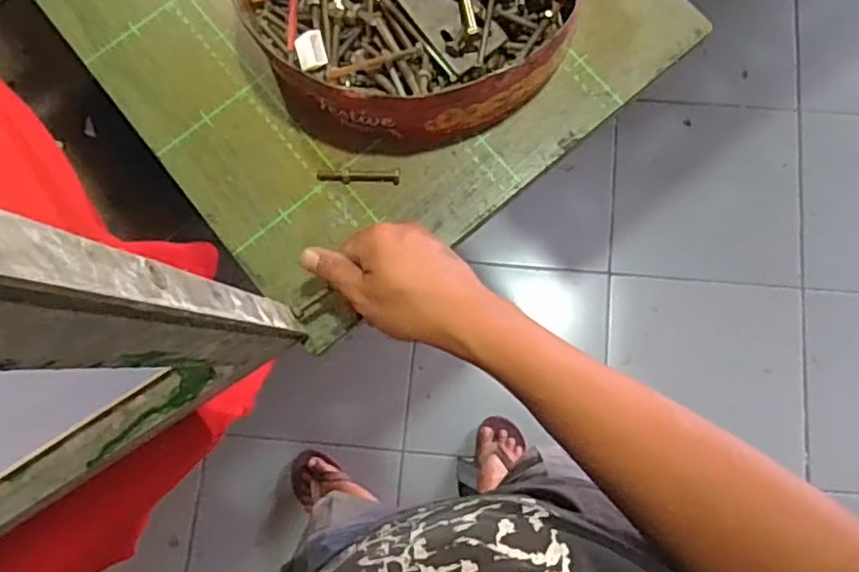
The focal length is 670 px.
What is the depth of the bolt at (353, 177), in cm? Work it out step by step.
Opposite edges: (316, 177), (400, 177)
Physical size ≈ 6.3 cm
Size in pixels = 400 - 316 = 84 px
Distance from the camera = focal length × physical size / size in pixels = 670 × 6.3 / 84 = 50.2 cm
